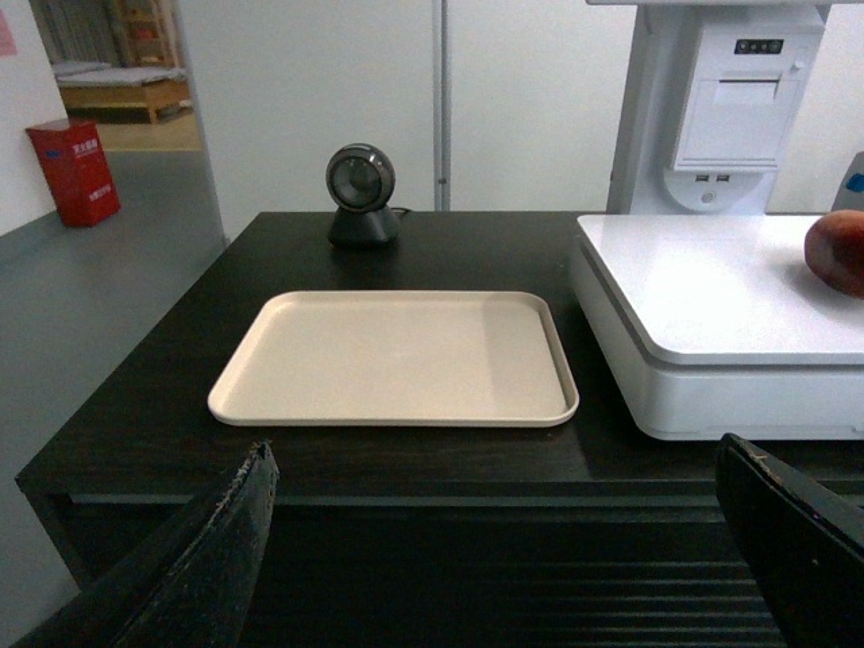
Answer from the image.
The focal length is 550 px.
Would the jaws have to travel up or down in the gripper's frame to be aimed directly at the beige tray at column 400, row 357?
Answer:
Down
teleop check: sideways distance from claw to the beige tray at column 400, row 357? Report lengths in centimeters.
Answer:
Left by 4.9 centimeters
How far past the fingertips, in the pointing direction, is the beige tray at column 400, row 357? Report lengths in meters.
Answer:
0.357 meters
